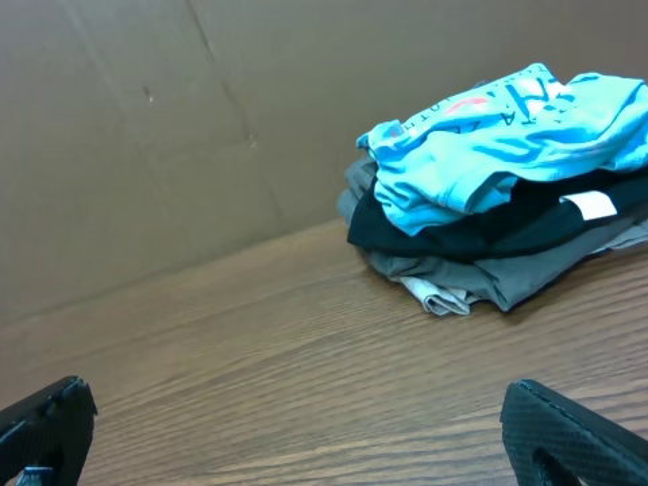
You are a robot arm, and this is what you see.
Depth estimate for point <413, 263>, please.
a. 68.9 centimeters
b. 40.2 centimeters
b.
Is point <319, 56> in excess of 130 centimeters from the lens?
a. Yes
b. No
b.
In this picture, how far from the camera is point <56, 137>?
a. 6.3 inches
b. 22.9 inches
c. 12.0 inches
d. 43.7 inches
b.
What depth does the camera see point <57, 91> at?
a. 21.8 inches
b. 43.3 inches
a.
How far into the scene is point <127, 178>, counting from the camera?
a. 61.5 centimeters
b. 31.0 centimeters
a.
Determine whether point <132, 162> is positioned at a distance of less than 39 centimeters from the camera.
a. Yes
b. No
b.
